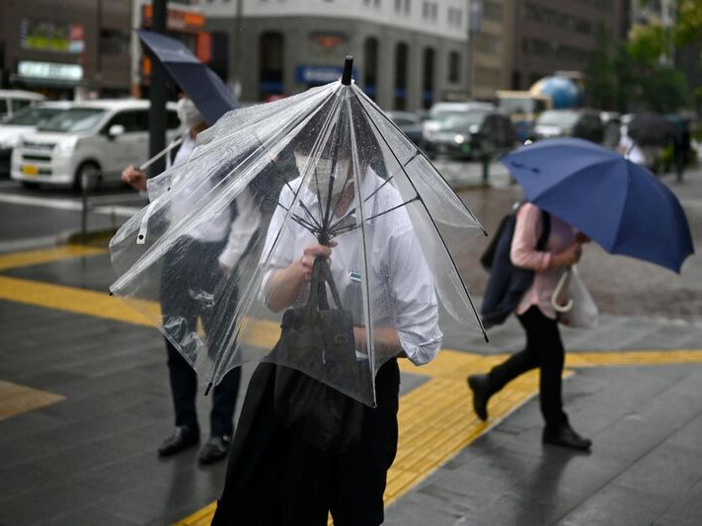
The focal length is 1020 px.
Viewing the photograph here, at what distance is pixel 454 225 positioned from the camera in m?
3.05

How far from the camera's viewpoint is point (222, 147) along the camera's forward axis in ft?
9.79

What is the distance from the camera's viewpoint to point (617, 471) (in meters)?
5.06

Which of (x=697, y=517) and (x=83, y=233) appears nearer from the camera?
(x=697, y=517)

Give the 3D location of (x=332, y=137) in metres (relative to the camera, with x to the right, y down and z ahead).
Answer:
(-0.05, -0.34, 2.72)

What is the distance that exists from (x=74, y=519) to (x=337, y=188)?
2.23 metres

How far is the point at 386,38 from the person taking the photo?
222 ft

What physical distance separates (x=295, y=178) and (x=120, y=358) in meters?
4.50

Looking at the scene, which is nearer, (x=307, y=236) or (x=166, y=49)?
(x=307, y=236)

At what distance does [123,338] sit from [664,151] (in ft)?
90.6

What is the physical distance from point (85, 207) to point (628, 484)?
8.83 m

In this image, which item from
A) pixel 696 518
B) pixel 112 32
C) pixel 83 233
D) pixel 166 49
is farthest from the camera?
pixel 112 32

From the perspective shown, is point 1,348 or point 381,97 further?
point 381,97

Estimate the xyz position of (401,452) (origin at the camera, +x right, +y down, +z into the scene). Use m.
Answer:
(0.26, 0.98, 5.27)

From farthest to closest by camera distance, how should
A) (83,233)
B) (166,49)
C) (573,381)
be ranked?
(83,233) → (573,381) → (166,49)

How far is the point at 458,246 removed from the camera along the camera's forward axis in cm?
312

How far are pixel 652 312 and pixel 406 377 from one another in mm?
3847

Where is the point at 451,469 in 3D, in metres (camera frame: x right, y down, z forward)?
(0.50, 1.02, 5.01)

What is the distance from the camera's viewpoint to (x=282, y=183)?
9.20 feet

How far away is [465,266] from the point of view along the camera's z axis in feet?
39.5

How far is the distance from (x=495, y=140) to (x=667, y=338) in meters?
26.9

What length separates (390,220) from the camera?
2.92 m

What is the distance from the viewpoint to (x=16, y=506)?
170 inches
